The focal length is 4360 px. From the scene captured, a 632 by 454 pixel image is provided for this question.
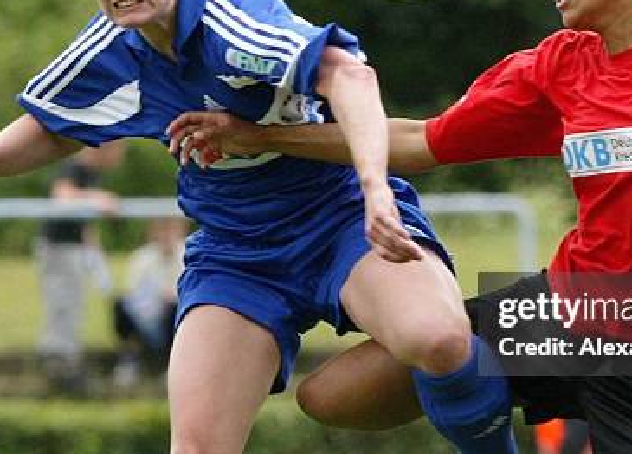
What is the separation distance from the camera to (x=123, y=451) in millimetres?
21291

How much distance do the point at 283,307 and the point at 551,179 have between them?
89.0 feet

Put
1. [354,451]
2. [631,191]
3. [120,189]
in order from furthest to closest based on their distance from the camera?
[120,189], [354,451], [631,191]

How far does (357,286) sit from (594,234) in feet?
2.05

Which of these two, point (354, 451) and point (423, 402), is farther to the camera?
point (354, 451)

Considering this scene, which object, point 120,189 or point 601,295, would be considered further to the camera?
point 120,189

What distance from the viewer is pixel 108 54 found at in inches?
456

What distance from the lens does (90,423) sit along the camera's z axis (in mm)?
21448

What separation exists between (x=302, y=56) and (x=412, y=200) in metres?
1.28

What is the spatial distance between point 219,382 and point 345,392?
0.65 m

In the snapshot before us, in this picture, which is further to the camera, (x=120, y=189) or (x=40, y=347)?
(x=120, y=189)

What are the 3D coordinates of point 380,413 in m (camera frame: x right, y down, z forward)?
(0.17, 0.50, 11.83)

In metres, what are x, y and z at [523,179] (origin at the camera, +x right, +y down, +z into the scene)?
(1.90, -0.44, 39.94)

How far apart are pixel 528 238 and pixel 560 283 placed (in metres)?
11.7

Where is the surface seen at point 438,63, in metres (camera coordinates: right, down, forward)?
(1.34, -1.78, 47.38)

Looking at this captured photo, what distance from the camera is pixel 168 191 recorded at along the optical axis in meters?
30.7

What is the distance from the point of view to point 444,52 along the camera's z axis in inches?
1875

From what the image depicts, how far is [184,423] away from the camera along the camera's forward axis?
11112mm

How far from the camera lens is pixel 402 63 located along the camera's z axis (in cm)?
4704

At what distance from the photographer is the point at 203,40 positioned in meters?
11.2

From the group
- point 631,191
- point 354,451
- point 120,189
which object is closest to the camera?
point 631,191

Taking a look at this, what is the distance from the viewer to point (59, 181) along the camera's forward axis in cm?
2357

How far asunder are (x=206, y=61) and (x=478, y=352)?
103 centimetres
